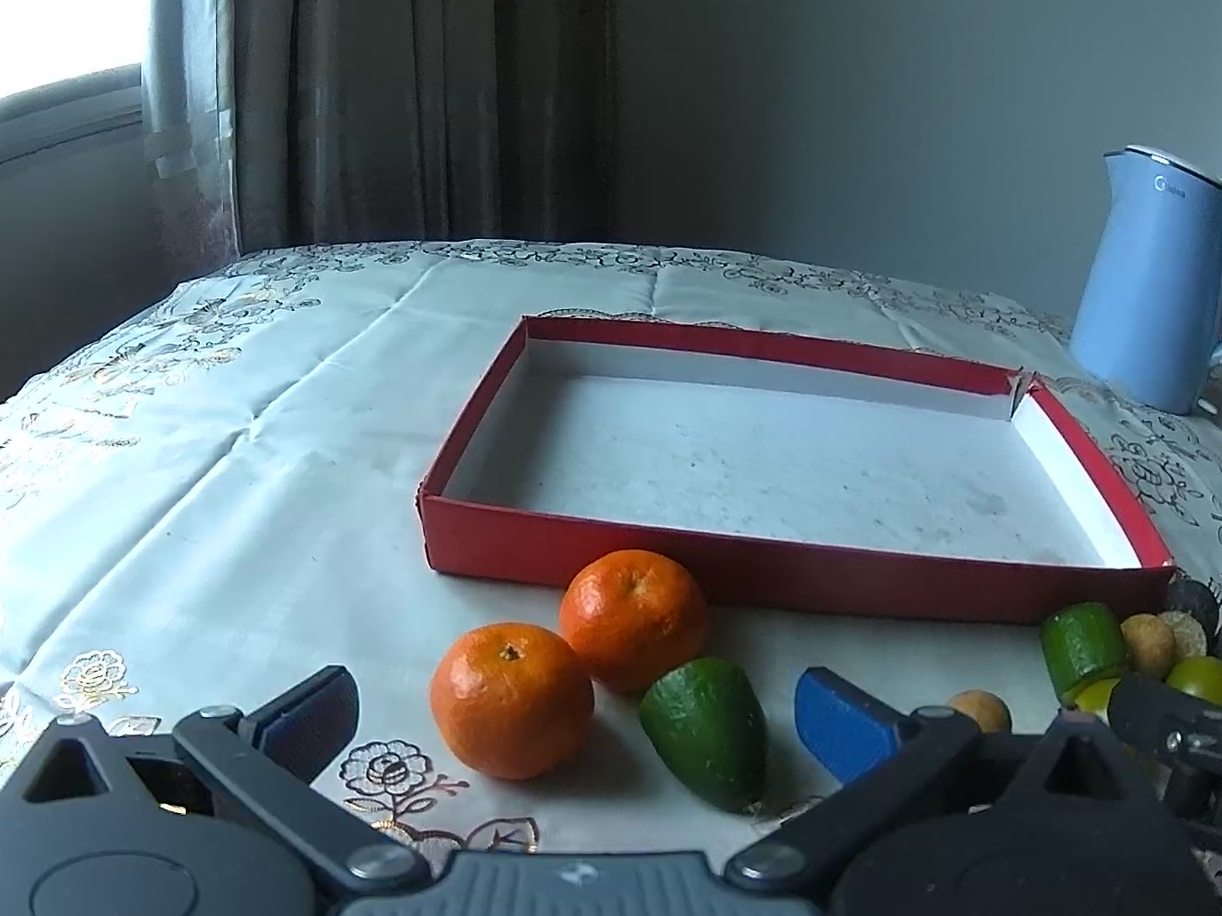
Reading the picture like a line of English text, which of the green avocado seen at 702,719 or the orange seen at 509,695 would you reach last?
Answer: the green avocado
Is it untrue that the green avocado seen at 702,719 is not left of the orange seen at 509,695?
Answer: no
